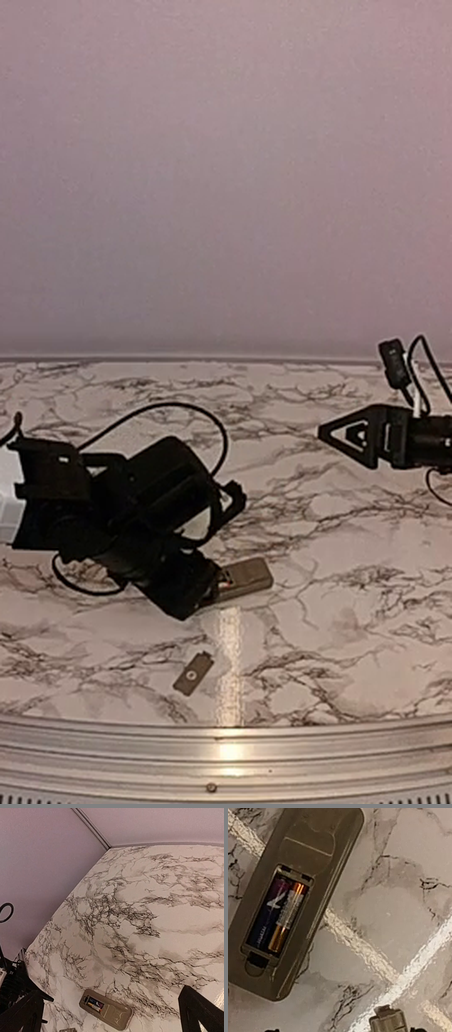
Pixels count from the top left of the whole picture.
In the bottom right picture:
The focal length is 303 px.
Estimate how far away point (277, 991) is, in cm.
16.8
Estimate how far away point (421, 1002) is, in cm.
19.4
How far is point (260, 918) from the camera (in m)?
0.169
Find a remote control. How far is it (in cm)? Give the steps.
Pixel: (319, 831)
Endpoints: (251, 876), (325, 908)
Span in pixels = sqrt((325 - 251)**2 + (908 - 876)**2) = 81 px
Actual span ~ 4.8 cm
Depth = focal length * actual span / span in pixels = 303 * 4.8 / 81 = 18.0 cm
